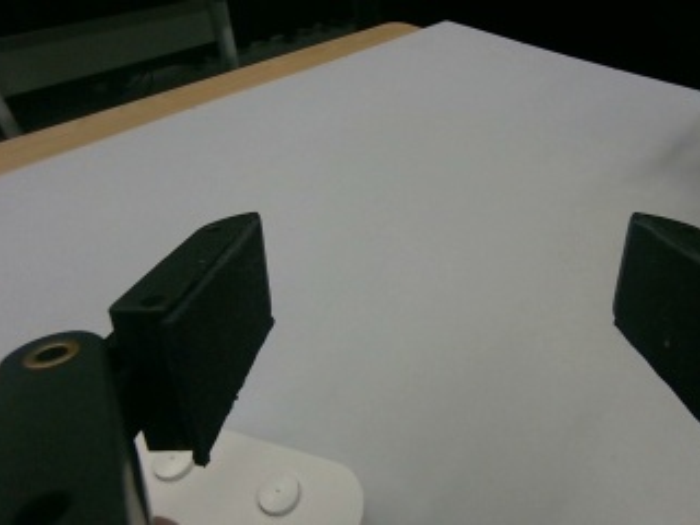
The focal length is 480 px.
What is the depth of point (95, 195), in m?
0.34
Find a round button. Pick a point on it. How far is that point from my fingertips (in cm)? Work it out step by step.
Where the fingertips would meet: at (451, 271), depth ≈ 11.2 cm
Round button: at (278, 495), depth ≈ 16.8 cm
Forward = object depth - fingertip depth = 16.8 - 11.2 = 5.6 cm
Right of the fingertips ≈ -5.6 cm
Down from the fingertips ≈ 8.1 cm
Total distance = sqrt(forward^2 + right^2 + down^2) = sqrt(5.6^2 + (-5.6)^2 + 8.1^2) = 11.3 cm
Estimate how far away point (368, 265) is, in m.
0.30
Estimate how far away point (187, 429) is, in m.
0.07
